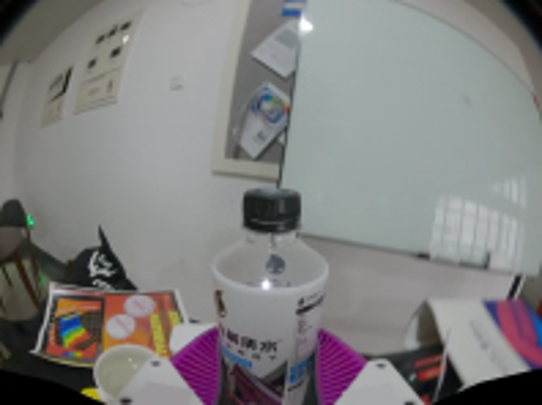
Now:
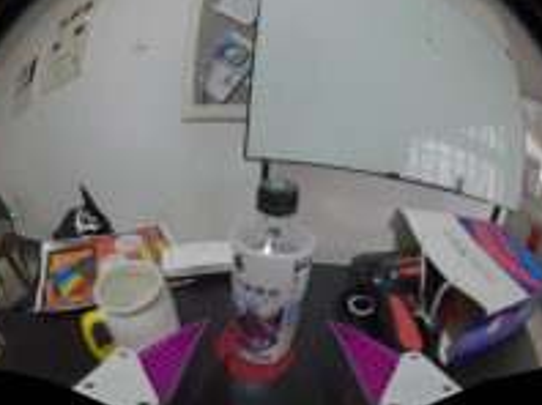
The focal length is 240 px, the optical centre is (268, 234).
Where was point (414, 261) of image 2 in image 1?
[435, 362]
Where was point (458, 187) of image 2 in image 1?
[485, 261]
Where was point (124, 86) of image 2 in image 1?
[156, 125]
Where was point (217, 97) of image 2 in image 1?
[250, 153]
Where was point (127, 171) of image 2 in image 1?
[152, 214]
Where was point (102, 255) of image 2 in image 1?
[110, 313]
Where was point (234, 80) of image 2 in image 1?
[267, 136]
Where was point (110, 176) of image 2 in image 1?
[135, 216]
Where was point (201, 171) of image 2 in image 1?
[226, 227]
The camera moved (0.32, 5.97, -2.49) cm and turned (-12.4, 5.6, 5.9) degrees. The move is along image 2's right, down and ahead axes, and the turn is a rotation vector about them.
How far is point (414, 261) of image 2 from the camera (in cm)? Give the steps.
Same point in image 1: (435, 362)
Lens distortion: too large to triangulate
Estimated depth ≈ 31.5 cm
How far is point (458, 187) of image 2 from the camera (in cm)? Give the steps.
Same point in image 1: (485, 261)
Lens distortion: too large to triangulate
Estimated depth ≈ 58.5 cm
